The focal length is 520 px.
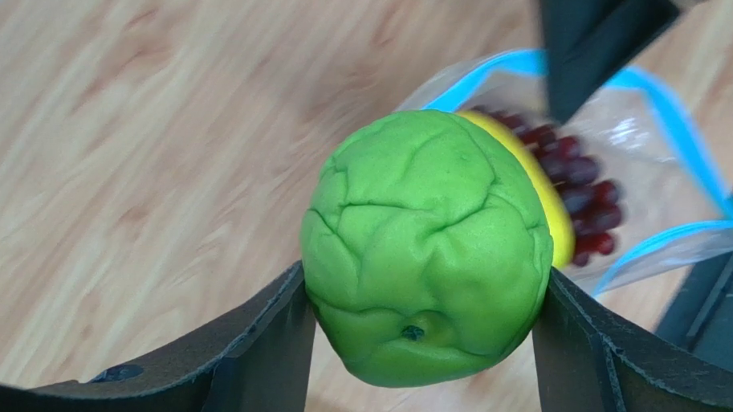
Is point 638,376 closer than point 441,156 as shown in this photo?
Yes

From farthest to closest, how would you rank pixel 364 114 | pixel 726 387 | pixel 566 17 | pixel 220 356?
pixel 364 114 > pixel 566 17 > pixel 220 356 > pixel 726 387

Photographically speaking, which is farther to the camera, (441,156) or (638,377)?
(441,156)

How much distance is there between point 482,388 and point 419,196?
0.391 m

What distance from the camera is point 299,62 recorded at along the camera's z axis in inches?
20.23

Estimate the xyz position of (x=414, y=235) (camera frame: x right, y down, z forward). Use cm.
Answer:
(1.1, 0.7, 11.4)

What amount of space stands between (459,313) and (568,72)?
17.4 cm

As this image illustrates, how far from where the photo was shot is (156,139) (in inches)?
20.60

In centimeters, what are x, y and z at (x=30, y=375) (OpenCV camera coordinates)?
(-30.6, 15.6, 51.3)

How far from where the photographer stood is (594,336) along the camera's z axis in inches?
3.48

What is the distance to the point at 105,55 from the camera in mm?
539

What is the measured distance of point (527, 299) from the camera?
120 millimetres

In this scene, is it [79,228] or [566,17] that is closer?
[566,17]

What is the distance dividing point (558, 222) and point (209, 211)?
1.087 feet

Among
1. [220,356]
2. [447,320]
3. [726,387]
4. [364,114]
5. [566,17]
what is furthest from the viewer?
[364,114]

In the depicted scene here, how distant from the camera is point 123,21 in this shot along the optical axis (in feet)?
1.773

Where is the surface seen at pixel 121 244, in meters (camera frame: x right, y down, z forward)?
(-0.227, 0.036, 0.516)

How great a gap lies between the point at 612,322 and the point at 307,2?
1.605 feet

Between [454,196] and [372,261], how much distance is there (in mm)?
24

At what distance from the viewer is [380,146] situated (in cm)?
12.8

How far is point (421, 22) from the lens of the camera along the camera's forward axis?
503 millimetres

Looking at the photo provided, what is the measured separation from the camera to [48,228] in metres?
0.527

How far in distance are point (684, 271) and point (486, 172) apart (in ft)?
1.386
